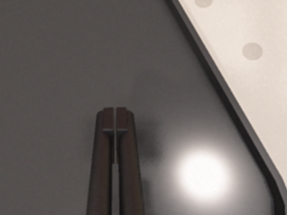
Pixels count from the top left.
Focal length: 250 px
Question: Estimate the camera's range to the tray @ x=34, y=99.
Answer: Its depth is about 8.0 inches.

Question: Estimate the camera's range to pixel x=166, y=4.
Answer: Its depth is about 8.2 inches.

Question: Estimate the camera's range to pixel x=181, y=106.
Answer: Its depth is about 7.5 inches.

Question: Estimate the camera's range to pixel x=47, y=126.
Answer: Its depth is about 7.7 inches.

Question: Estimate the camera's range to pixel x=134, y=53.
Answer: Its depth is about 8.0 inches.

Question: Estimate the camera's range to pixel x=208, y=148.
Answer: Its depth is about 7.2 inches.

